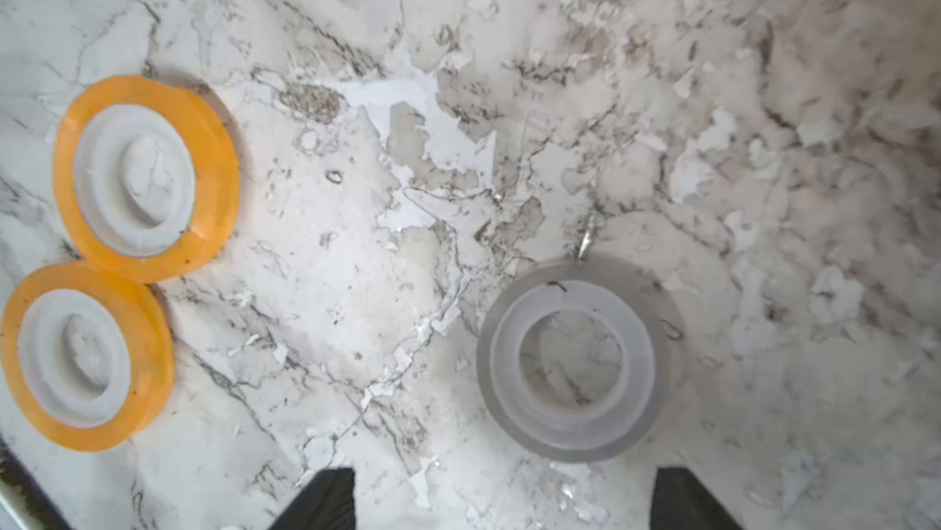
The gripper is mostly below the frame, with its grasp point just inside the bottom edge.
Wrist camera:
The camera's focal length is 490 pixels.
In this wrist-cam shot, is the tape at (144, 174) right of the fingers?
No.
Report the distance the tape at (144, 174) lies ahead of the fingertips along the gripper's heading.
71mm.
